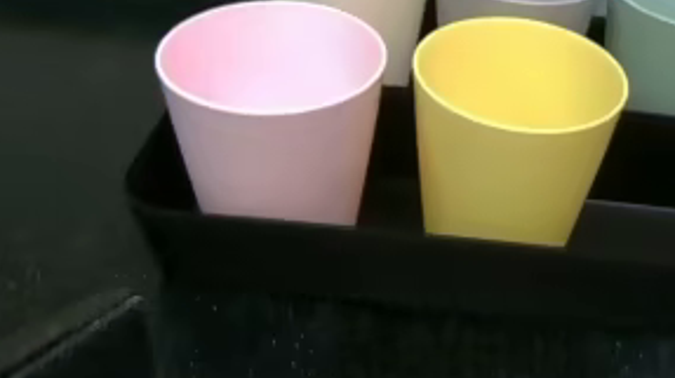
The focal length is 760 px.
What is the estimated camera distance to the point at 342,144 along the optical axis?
0.26 meters

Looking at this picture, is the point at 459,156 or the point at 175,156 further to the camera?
the point at 175,156

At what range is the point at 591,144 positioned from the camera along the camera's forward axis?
0.788 feet

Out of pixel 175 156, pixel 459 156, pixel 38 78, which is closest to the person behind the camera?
pixel 459 156

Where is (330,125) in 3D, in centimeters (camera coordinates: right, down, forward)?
(-0.1, -2.1, 25.4)

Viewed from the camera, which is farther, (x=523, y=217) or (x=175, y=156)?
(x=175, y=156)

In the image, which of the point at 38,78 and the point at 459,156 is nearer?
the point at 459,156

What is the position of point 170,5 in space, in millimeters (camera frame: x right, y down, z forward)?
(-103, -117, 498)

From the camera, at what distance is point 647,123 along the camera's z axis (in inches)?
12.16

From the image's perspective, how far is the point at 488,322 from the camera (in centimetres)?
28.8

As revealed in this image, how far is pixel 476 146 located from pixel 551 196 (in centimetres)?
3.5

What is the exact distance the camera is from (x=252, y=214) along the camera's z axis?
0.28 m

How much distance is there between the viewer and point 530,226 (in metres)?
0.27

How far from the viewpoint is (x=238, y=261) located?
0.942ft

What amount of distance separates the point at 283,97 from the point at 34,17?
0.25m

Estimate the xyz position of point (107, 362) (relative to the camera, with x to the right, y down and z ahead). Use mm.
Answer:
(-27, 21, 102)

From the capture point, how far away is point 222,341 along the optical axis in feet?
0.94

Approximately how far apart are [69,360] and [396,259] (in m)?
0.19

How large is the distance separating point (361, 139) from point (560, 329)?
10.4 cm

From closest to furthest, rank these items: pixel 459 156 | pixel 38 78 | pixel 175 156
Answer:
pixel 459 156
pixel 175 156
pixel 38 78

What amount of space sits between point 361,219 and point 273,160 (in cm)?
8.2

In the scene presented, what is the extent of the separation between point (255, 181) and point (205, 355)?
65 mm

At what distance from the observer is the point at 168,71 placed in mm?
264
